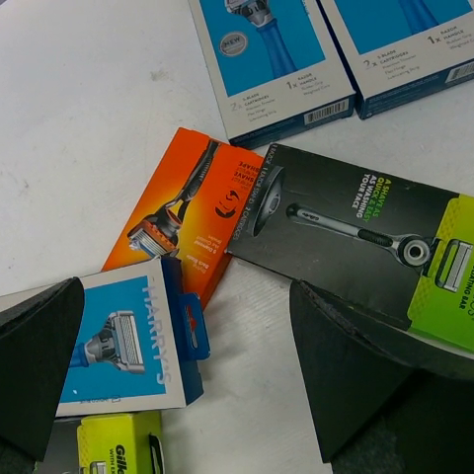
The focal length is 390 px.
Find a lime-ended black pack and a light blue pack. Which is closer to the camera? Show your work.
Lime-ended black pack: pixel (421, 257), depth: about 25.8 cm
Light blue pack: pixel (141, 345), depth: about 29.9 cm
Compare the depths: 25.8 < 29.9
Answer: lime-ended black pack
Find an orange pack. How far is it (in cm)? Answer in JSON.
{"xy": [186, 214], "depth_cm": 34.8}
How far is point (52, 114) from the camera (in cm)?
45.7
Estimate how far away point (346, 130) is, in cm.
34.8
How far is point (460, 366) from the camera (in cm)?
7.0
